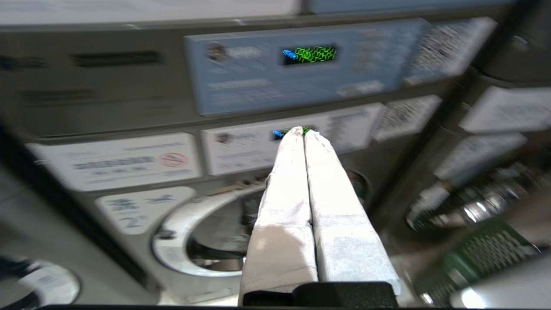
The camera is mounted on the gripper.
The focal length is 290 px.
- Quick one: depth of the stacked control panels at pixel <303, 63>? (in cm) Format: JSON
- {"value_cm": 34.0}
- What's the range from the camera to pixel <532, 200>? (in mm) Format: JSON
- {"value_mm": 1095}
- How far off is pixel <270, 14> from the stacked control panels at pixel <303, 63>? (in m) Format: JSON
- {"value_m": 0.075}
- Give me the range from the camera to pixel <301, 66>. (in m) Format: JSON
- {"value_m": 0.342}
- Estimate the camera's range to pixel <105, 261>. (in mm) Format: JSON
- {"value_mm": 705}
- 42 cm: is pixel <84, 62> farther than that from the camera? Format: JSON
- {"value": false}
